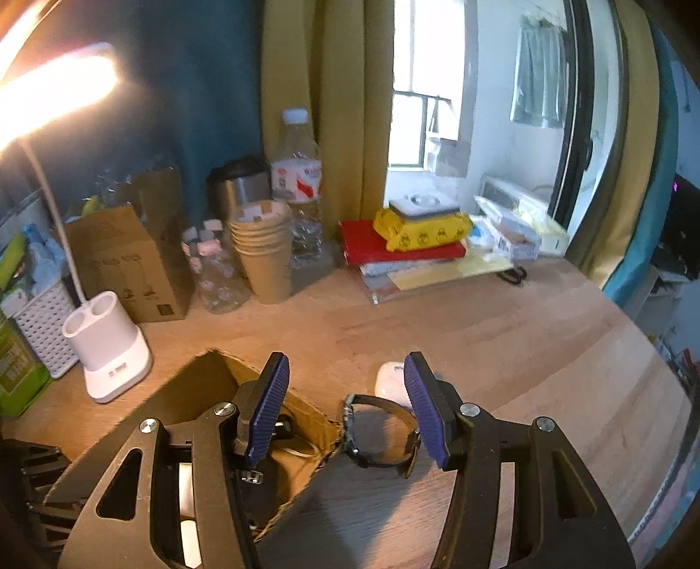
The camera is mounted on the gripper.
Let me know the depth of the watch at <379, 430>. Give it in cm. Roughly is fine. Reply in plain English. Somewhere near 20 cm.
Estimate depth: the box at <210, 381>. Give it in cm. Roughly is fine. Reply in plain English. That's 19 cm.
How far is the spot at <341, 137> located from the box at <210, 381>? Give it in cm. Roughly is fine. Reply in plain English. Looks like 34 cm.
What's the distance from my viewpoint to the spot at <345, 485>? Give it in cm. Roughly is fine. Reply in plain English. It's about 16 cm away.
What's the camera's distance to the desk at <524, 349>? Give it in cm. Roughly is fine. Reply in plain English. Close to 26 cm.
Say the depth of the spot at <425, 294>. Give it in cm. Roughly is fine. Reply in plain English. The spot at <425, 294> sits about 34 cm away.
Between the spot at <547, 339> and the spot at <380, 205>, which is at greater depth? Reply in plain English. It's the spot at <380, 205>.
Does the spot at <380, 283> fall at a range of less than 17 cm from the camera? no
